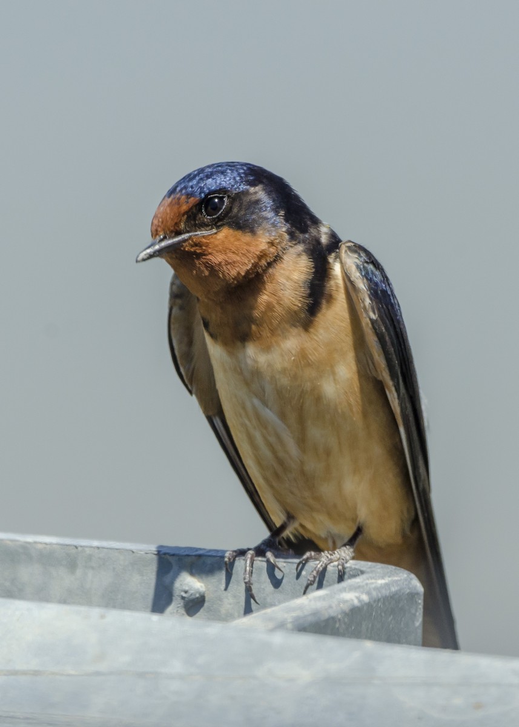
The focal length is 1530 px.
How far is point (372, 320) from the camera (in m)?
0.352
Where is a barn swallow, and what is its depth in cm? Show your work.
Pixel: (300, 377)
Edge pixels: (202, 169), (438, 646)
Span in pixels = sqrt((438 - 202)^2 + (646 - 169)^2) = 532 px
Physical span ≈ 12.5 cm
Distance from the camera = focal length * physical span / span in pixels = 1530 * 12.5 / 532 = 35.9 cm
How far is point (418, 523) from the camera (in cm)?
39.0
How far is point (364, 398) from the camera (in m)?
0.360
